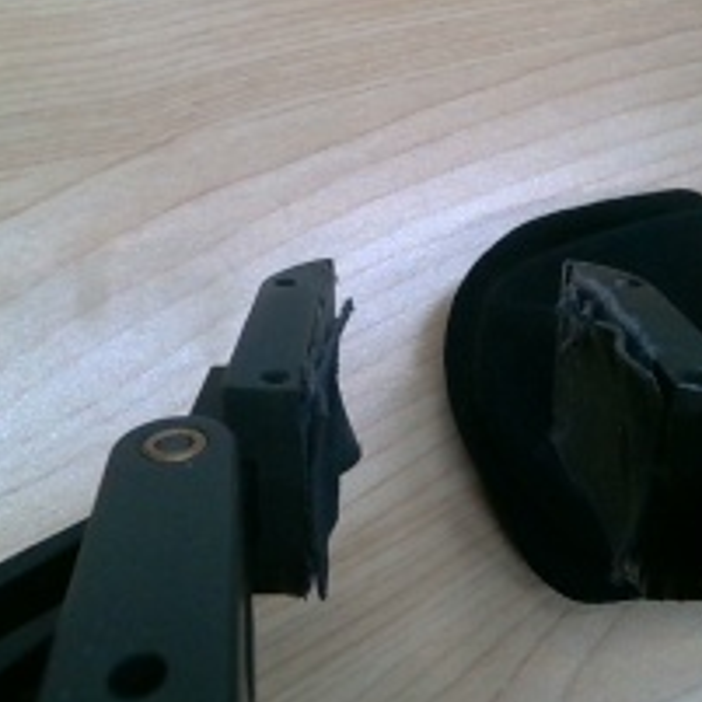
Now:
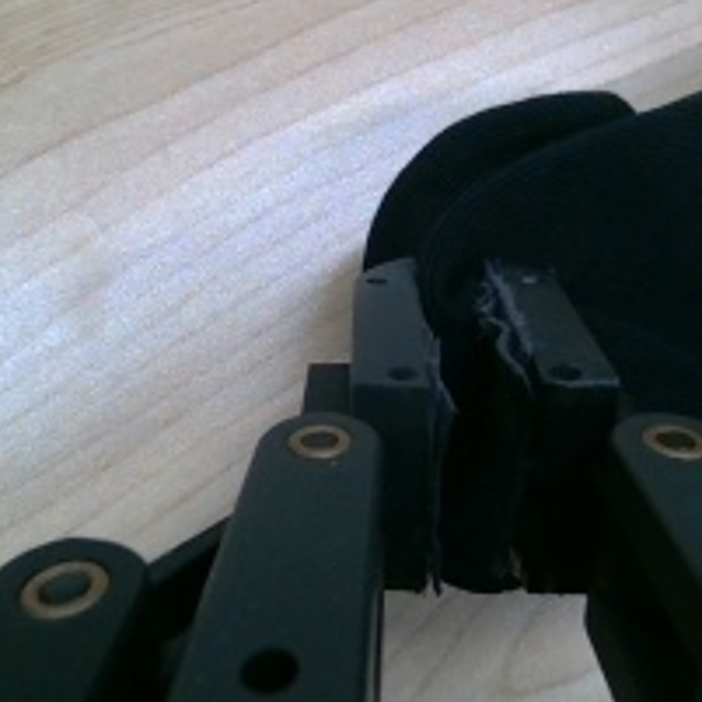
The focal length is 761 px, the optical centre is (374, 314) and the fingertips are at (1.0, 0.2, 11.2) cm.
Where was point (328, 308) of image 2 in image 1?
[419, 352]
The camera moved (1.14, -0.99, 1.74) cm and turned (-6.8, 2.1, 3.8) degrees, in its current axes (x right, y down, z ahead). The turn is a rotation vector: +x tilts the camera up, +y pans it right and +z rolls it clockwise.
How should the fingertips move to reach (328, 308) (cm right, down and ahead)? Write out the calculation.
Same point in image 1: (419, 352)
Lens distortion: small
Without the rotation = (419, 352) rotated by (6.8, -2.1, -3.8) degrees = (391, 259)
Shift in x = 391 - 328 = 63 px
Pixels from centre = 391 - 374 = 17 px
Depth = (focal length · move right - pixels from centre · move ahead) / shift = (761 · 1.14 - 17 · 1.74) / 63 = (867.54 - 29.58) / 63 = 837.96 / 63 = 13.3 cm
Right of the camera = (x - centre x) · depth / focal length = (328 - 374) · 13.3 / 761 = -0.8 cm
Down from the camera = (y - centre y) · depth / focal length = (308 - 314) · 13.3 / 761 = -0.1 cm
From the fingertips = (right, down, depth) - fingertips = (-0.8, -0.1, 13.3) - (1.0, 0.2, 11.2) = (-1.8, -0.3, 2.1) cm
Would closing now pinch that exact spot? no
